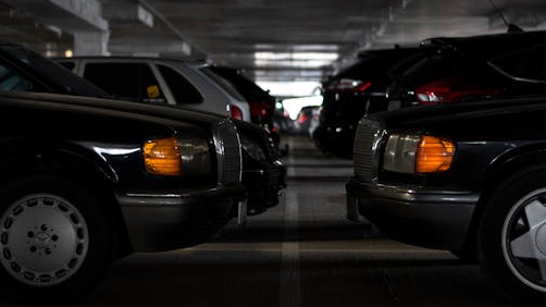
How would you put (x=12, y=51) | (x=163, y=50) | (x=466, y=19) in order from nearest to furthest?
(x=12, y=51), (x=466, y=19), (x=163, y=50)

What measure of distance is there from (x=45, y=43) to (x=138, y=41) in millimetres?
4181

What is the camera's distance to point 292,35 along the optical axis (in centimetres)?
4604

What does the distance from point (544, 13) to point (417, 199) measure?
32.6 meters

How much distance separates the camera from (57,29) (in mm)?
43135

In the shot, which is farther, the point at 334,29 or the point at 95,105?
the point at 334,29

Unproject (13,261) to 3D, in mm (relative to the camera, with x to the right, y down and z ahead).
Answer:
(-1322, 551, 5836)

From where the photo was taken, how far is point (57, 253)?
5.81 m

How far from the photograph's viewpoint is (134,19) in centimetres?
3695

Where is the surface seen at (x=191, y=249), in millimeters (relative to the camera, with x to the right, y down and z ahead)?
(-582, 691, 8208)

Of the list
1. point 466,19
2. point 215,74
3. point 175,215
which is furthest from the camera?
point 466,19

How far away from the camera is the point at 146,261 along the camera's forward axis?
25.0 feet

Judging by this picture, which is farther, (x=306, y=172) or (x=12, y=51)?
(x=306, y=172)

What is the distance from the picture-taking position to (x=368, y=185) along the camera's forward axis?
21.2 ft

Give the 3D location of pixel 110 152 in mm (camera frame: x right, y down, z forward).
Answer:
(-837, -3, 5874)

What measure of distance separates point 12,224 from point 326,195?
7.81 metres

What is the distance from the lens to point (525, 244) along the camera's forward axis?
5.80 meters

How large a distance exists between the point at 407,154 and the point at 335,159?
17.9 metres

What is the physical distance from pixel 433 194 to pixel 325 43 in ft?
144

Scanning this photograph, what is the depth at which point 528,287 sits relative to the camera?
5780 millimetres

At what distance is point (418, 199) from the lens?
5.89 meters

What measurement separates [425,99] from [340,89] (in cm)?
658

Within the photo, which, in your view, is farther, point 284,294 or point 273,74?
point 273,74
